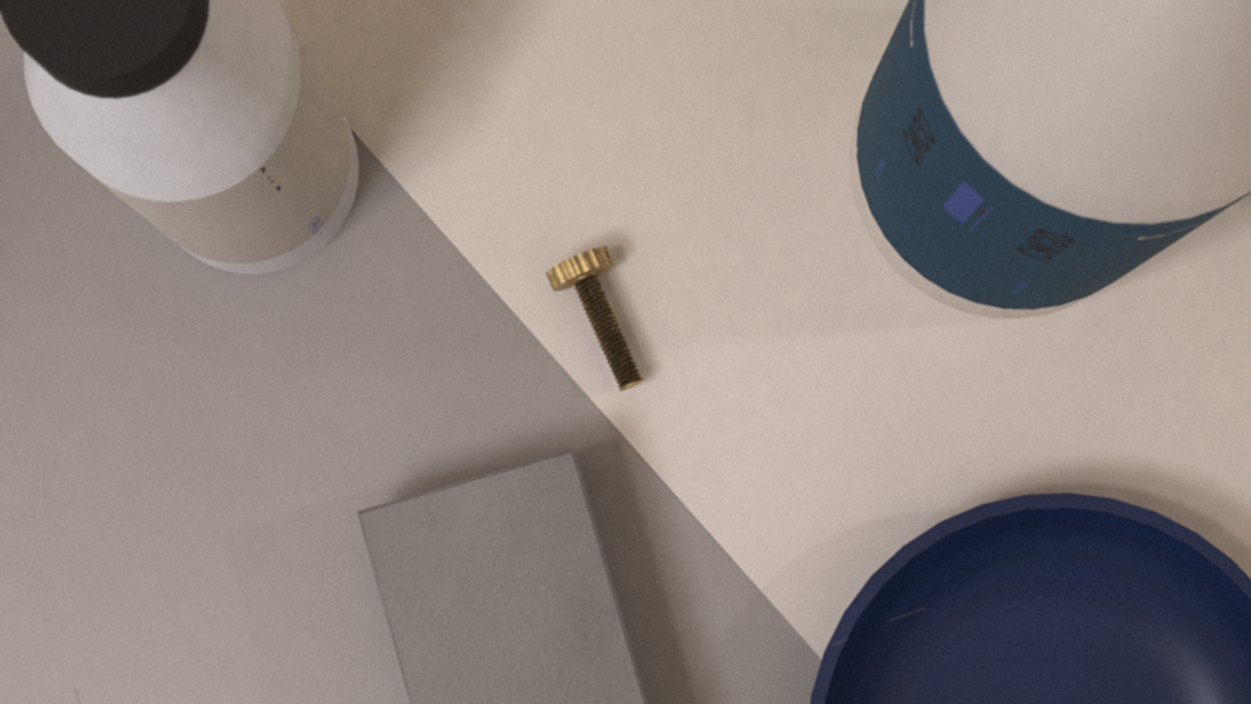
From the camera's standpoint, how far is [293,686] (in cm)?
45.7

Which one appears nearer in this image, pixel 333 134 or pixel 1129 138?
pixel 1129 138

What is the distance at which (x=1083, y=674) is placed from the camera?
45.3 cm

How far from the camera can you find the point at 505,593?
0.432 meters

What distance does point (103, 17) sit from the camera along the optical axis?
327mm

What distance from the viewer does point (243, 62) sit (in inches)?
14.06

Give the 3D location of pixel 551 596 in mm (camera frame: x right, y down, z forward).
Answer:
(-15, 49, 432)

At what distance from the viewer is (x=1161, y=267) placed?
468mm

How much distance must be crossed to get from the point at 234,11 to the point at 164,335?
0.129 m

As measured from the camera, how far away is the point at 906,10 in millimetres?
386

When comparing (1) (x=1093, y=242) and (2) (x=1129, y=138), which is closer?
(2) (x=1129, y=138)

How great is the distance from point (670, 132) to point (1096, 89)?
6.54 inches

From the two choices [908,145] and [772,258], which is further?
[772,258]

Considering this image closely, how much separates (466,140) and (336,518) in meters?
0.087

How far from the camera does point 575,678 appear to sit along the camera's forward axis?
430 millimetres

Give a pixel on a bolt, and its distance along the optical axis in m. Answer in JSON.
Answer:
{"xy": [598, 309], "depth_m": 0.457}

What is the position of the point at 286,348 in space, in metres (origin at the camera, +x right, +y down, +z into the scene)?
(-0.073, -0.001, 0.466)

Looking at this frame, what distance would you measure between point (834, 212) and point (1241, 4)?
0.584 feet
